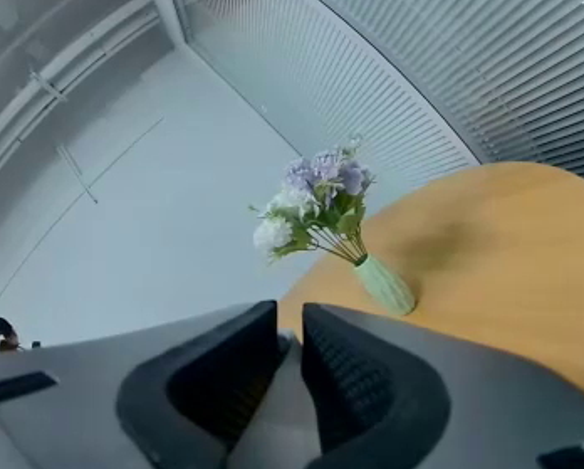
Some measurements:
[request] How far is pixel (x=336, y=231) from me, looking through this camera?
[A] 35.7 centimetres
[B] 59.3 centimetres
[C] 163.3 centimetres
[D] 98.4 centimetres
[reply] [A]
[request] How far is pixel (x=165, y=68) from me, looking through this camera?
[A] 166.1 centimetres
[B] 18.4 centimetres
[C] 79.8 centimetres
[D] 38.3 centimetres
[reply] [A]
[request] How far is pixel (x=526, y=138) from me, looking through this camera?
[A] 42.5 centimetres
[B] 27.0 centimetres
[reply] [A]
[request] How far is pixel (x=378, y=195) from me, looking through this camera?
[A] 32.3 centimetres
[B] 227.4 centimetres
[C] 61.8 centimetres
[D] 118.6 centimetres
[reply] [D]
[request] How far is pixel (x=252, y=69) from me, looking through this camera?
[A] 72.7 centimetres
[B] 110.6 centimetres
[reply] [B]
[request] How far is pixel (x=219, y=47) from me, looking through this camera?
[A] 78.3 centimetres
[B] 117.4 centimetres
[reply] [B]
